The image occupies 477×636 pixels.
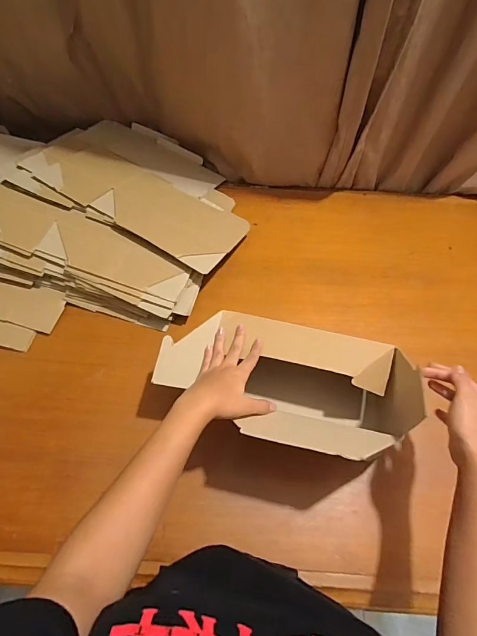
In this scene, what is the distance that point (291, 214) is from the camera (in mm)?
846

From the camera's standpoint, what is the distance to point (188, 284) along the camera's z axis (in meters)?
0.699

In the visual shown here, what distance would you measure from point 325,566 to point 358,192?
0.744 m

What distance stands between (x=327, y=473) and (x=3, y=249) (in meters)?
0.658

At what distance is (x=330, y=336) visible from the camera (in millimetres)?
601

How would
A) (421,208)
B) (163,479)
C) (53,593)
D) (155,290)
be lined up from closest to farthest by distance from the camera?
(53,593)
(163,479)
(155,290)
(421,208)

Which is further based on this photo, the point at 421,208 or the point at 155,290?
the point at 421,208

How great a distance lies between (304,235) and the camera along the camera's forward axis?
812 millimetres

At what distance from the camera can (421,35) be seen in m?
0.593

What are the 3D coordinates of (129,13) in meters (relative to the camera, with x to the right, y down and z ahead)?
(-0.190, -0.531, 0.668)

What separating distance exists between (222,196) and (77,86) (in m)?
0.396

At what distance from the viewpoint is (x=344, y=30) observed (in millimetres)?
582

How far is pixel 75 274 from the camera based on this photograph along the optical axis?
679mm

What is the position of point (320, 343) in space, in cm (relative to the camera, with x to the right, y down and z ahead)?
(12.5, 3.8, 58.8)

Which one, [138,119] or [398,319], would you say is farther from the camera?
[138,119]

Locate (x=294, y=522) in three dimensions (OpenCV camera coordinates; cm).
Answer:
(7.8, 28.6, 53.6)

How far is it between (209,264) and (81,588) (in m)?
0.503

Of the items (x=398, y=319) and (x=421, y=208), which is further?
(x=421, y=208)

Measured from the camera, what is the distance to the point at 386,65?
1.938 ft

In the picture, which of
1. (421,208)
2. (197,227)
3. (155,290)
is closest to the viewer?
(155,290)

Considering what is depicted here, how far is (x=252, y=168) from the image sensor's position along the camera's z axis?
839mm

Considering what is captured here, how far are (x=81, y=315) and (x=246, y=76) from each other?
0.505 m

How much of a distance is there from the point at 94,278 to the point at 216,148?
0.395 meters
